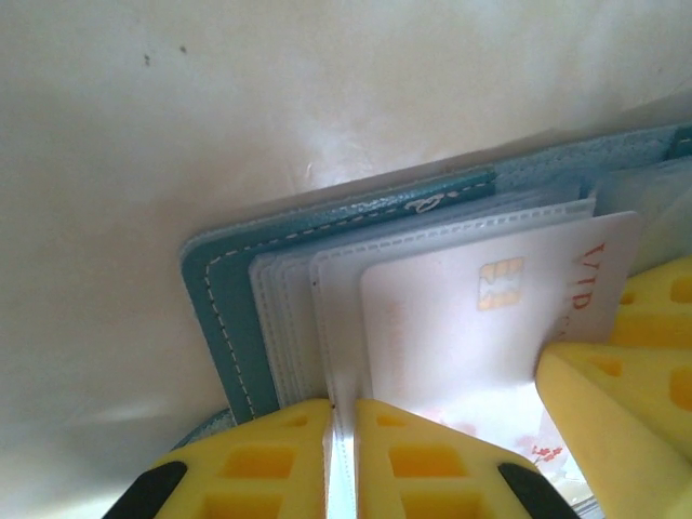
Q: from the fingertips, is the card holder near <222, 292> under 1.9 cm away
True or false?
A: False.
